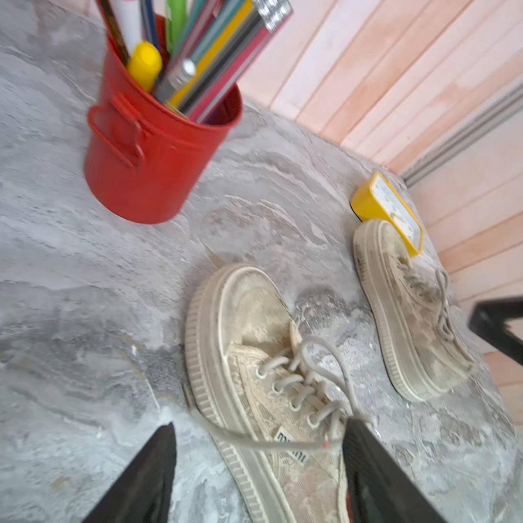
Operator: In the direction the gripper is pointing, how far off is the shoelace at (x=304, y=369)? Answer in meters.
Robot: 0.103m
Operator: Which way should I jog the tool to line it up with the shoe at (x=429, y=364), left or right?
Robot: right
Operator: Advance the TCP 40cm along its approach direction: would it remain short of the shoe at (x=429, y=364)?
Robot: no
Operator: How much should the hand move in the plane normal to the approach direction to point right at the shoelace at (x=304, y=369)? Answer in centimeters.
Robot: right 3.3cm, then down 7.7cm
